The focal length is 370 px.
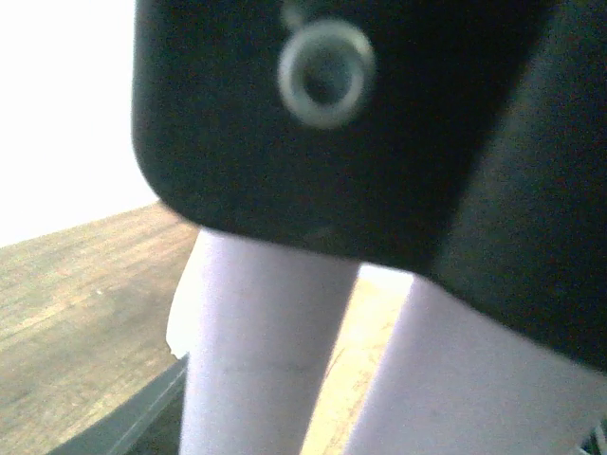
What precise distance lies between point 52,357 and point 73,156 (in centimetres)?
31.0

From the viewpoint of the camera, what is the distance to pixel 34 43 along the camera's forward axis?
1.451 ft

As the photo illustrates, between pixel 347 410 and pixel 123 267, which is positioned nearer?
pixel 347 410

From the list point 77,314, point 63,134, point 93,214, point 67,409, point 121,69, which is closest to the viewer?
point 67,409

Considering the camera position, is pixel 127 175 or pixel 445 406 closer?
pixel 445 406

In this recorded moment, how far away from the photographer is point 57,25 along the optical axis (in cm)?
45.6

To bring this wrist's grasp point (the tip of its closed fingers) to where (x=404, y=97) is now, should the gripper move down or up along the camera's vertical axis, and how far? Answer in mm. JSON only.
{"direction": "up", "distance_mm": 50}

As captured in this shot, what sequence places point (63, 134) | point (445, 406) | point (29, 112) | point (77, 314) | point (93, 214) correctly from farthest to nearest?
point (93, 214)
point (63, 134)
point (29, 112)
point (77, 314)
point (445, 406)

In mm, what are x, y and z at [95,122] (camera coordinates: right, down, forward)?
(-316, -161, 549)

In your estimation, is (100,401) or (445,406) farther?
(100,401)

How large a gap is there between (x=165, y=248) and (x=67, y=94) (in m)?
0.248

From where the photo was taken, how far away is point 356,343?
472 millimetres

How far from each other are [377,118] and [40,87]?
1.874ft

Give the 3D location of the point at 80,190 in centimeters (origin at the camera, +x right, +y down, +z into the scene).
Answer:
(-35.0, -6.3, 56.7)

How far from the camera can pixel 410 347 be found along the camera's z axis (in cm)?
5.7

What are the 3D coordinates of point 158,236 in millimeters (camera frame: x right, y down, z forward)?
(-237, 9, 592)

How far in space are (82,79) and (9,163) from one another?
146 millimetres

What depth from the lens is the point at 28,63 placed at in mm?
445

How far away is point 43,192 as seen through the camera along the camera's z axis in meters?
0.518

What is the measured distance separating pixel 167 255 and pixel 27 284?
0.563 feet

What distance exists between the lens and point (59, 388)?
12.96 inches

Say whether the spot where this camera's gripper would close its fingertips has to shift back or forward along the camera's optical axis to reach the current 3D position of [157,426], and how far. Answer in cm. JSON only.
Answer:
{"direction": "back", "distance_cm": 3.7}

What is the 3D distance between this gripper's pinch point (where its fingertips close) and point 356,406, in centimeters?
33.2

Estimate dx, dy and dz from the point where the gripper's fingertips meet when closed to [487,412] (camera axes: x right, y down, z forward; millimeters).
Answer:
(24, -10, -45)

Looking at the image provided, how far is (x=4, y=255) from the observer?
0.471 m

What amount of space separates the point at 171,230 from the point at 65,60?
0.906 ft

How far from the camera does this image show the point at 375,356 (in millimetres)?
458
